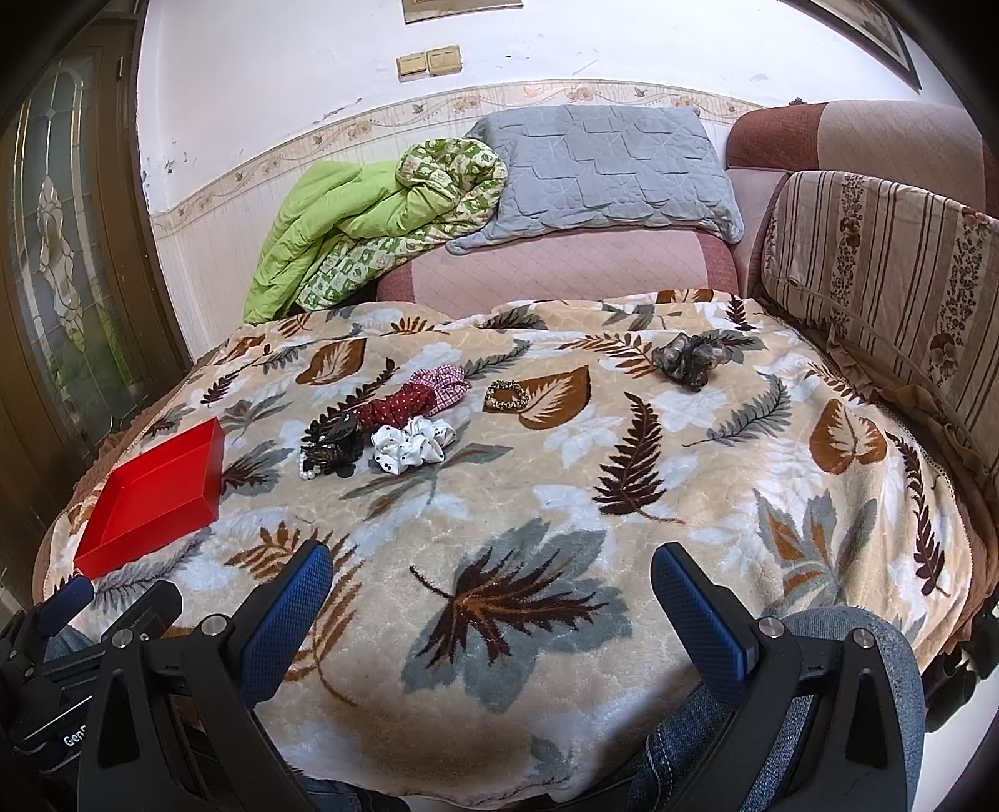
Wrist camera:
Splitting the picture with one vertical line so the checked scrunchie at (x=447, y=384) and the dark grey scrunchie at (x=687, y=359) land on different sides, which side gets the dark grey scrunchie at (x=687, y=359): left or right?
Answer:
right
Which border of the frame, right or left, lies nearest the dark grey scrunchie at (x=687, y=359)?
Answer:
right
